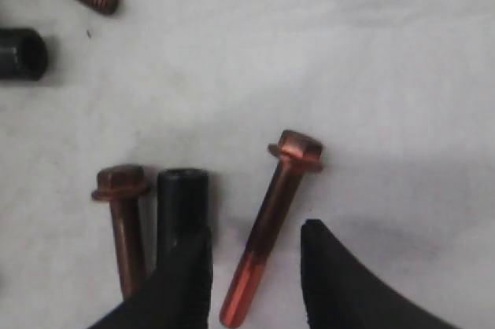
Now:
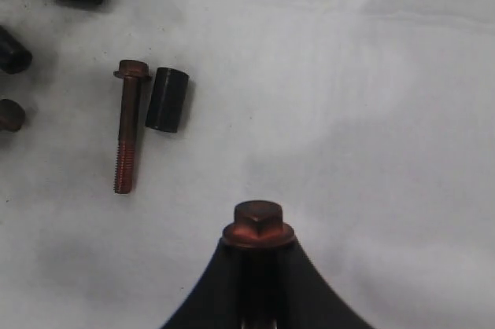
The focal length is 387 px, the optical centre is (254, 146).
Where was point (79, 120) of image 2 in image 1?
[55, 257]
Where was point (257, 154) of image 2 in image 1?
hidden
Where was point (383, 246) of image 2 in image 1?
out of view
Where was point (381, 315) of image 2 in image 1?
out of view
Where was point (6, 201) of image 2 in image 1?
out of view
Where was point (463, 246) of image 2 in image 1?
out of view
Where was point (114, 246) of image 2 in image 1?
out of view
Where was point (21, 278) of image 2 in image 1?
out of view
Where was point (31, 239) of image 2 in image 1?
out of view
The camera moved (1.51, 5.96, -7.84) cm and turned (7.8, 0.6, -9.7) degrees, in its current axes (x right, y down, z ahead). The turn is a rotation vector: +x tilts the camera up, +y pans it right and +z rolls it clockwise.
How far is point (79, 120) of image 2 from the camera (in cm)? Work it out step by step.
In image 1: (55, 257)
Lens distortion: small
With the camera's turn undone = (55, 257) rotated by (-7.8, -0.6, 9.7) degrees = (20, 279)
Disparity in y = 279 - 120 = 159 px
Pixels from centre = 279 - 146 = 133 px
Depth = (focal length * move down - pixels from centre * move ahead) / disparity = (387 * 5.96 - 133 * (-7.84)) / 159 = (2306.52 - (-1042.72)) / 159 = 3349.24 / 159 = 21.1 cm
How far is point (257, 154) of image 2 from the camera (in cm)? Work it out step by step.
In image 1: hidden, so can't triangulate
Estimated depth ~ 20.7 cm
